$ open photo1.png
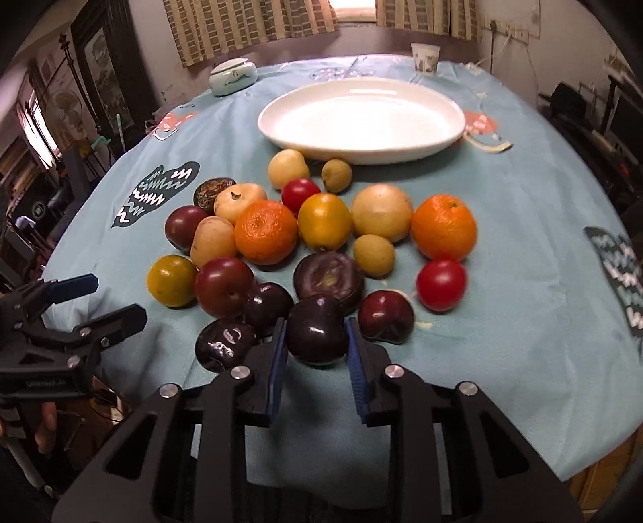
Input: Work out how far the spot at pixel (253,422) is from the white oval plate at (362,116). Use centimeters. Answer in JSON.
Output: {"result_cm": 33.9}
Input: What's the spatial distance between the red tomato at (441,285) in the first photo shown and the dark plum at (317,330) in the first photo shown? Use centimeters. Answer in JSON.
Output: {"result_cm": 7.5}
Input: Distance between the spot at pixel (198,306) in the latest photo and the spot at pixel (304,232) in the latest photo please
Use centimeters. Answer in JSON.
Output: {"result_cm": 9.2}
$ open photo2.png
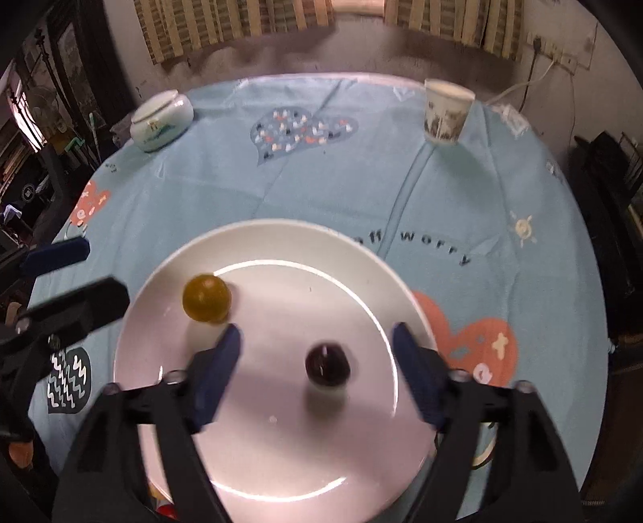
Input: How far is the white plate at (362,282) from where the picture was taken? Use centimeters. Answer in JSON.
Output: {"result_cm": 18.2}
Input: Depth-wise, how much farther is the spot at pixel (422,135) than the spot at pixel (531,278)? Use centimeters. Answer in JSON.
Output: {"result_cm": 12.1}
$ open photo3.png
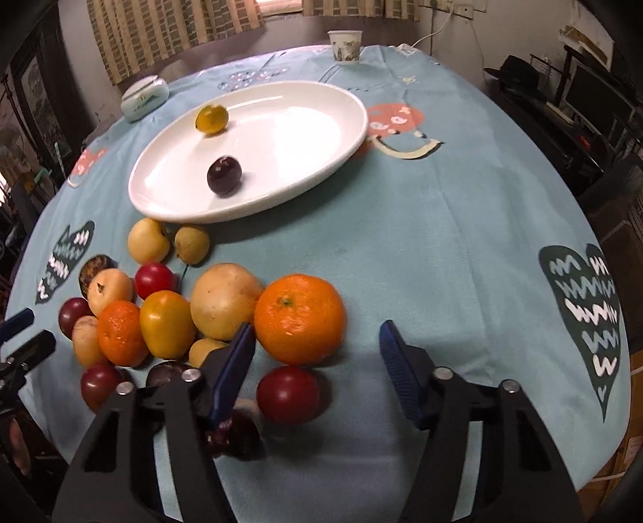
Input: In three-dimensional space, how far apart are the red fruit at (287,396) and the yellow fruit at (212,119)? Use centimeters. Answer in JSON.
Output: {"result_cm": 29.3}
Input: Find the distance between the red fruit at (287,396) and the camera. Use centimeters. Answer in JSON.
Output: {"result_cm": 9.8}
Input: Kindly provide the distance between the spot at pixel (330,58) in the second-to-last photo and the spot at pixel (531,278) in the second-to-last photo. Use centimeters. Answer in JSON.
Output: {"result_cm": 98.8}
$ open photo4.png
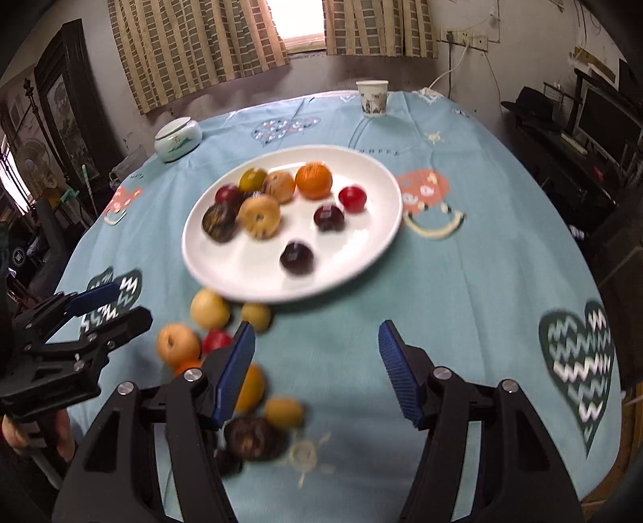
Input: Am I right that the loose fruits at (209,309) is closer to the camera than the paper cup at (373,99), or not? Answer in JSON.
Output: {"result": true}
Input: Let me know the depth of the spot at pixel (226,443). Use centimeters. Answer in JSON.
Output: {"result_cm": 13.9}
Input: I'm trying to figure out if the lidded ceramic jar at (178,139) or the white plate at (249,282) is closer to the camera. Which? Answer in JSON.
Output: {"result": "white plate"}
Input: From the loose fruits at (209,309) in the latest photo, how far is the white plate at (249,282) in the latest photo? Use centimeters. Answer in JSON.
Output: {"result_cm": 5.2}
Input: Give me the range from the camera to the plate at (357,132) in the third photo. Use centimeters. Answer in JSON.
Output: {"result_cm": 18.9}
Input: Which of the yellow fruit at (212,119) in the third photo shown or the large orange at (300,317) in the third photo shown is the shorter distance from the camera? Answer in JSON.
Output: {"result": "large orange"}
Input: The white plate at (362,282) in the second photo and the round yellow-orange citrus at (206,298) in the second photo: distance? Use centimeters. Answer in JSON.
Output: {"result_cm": 11.7}
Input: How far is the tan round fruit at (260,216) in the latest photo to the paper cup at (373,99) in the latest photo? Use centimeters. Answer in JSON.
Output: {"result_cm": 39.7}
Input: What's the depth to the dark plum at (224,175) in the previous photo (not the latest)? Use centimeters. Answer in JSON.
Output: {"result_cm": 17.8}
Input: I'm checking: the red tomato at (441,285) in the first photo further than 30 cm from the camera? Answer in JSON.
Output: {"result": false}
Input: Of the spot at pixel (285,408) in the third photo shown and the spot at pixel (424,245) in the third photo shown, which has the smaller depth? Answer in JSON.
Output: {"result": "spot at pixel (285,408) in the third photo shown"}
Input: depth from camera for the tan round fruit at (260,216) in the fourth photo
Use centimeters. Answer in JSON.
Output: {"result_cm": 25.3}
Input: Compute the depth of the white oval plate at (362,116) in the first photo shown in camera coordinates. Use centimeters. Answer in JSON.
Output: {"result_cm": 28.5}
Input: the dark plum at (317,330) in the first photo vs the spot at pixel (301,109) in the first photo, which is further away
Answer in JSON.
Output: {"result": "spot at pixel (301,109) in the first photo"}
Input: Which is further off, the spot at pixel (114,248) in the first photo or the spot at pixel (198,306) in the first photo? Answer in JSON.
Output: {"result": "spot at pixel (114,248) in the first photo"}
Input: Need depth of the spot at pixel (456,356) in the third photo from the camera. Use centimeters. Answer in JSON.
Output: {"result_cm": 11.5}
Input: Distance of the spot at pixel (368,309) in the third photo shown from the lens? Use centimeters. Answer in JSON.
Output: {"result_cm": 14.0}
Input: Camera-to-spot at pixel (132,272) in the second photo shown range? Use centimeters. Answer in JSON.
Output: {"result_cm": 23.2}
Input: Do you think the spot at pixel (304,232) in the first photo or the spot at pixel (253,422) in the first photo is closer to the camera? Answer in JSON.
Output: {"result": "spot at pixel (253,422) in the first photo"}
